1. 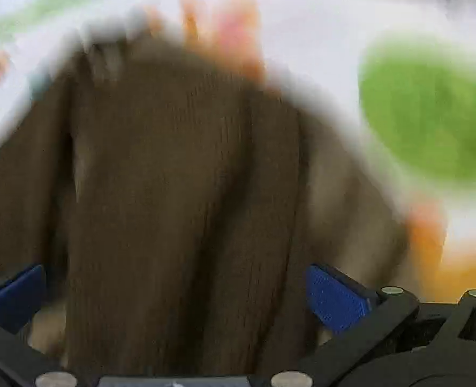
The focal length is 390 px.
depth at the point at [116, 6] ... 0.434 m
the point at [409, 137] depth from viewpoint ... 0.242 m
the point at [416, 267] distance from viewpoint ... 0.188 m
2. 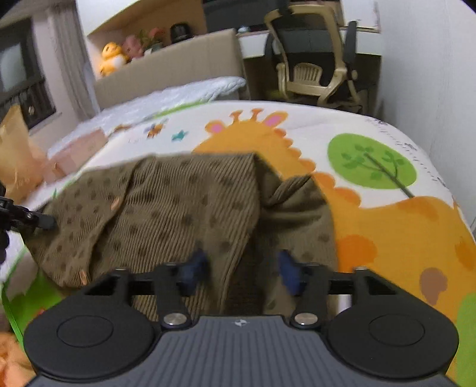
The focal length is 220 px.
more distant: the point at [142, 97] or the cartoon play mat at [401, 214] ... the point at [142, 97]
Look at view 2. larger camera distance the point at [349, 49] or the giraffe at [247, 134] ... the point at [349, 49]
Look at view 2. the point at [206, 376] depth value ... 0.037 m
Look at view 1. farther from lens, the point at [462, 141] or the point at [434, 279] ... the point at [462, 141]
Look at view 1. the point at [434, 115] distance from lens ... 0.249 m
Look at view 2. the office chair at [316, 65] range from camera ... 0.978 m
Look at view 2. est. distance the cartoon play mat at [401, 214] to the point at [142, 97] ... 1.770 m
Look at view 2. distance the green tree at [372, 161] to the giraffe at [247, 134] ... 0.237 m
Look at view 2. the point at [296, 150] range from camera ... 0.345 m
